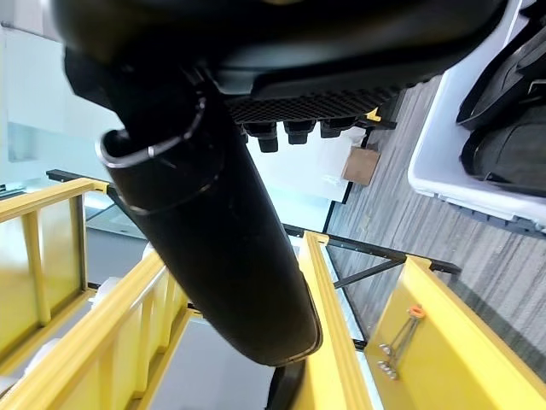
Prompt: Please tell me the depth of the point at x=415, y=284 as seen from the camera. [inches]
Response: Approximately 31.8 in.

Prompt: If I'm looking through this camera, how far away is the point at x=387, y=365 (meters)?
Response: It's about 0.830 m away.

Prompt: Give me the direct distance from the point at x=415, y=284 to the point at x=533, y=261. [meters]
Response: About 0.294 m apart.

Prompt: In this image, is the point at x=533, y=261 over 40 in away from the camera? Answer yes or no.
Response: No.

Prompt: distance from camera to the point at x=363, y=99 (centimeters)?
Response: Its depth is about 6.3 cm.

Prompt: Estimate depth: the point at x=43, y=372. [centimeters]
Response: 32.6 cm, roughly.

